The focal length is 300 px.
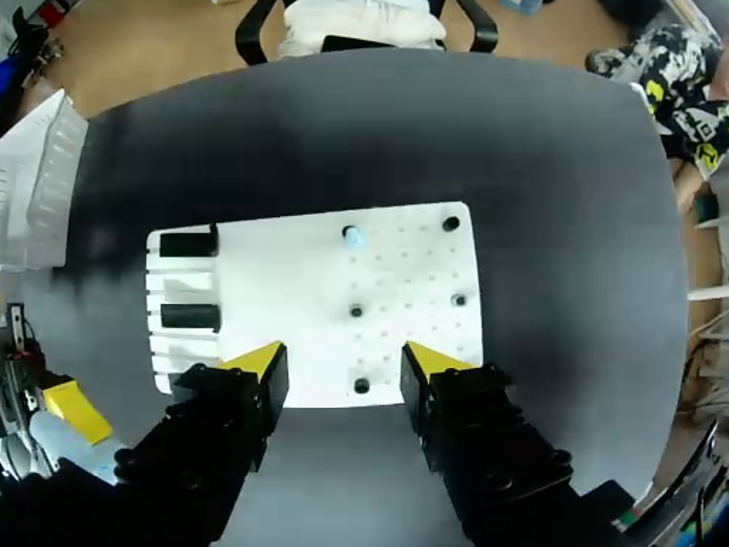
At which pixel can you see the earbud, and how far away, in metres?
[353,237], 0.227 metres

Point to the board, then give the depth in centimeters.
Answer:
(287, 318), 23.2 centimeters

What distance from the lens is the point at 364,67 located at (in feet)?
0.835

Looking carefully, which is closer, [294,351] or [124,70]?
[294,351]

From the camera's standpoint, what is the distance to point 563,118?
24.9 cm

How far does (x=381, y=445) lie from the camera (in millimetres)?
232

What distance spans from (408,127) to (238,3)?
70.29 inches

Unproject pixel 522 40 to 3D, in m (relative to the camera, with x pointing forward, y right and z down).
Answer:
(1.046, 0.847, -1.173)

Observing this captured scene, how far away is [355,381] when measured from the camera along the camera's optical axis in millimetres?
227

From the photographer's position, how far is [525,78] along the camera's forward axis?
252 millimetres

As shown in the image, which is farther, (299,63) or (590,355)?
(299,63)

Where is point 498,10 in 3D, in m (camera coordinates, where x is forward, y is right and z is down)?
(1.059, 0.774, -1.422)

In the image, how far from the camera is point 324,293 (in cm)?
23.3

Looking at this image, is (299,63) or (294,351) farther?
(299,63)

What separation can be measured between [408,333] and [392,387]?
4.6cm

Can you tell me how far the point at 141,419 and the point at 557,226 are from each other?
0.473m

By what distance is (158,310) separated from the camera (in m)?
0.232

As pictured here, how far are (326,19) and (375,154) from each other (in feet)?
1.600

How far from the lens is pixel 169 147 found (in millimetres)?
252
